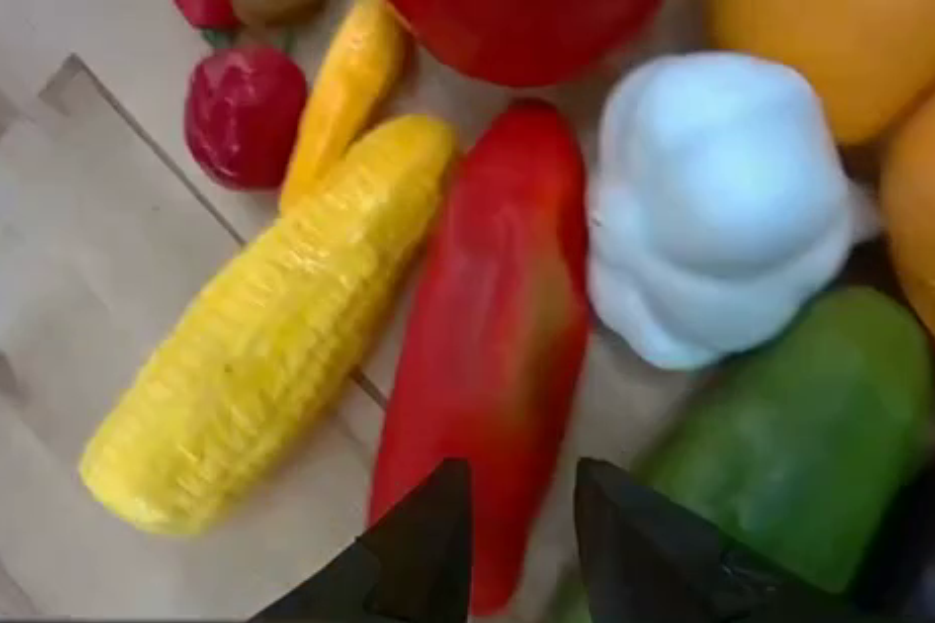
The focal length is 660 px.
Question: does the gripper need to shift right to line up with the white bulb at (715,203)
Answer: yes

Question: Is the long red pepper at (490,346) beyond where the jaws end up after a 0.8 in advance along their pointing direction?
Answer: yes

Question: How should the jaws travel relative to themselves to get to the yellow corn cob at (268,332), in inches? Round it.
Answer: The move is 2 in to the left, 1 in up and 2 in forward.

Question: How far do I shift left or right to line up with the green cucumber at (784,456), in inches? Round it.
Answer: From here, 2 in to the right.

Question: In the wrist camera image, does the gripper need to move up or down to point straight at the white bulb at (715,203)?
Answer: Up, in the camera frame.

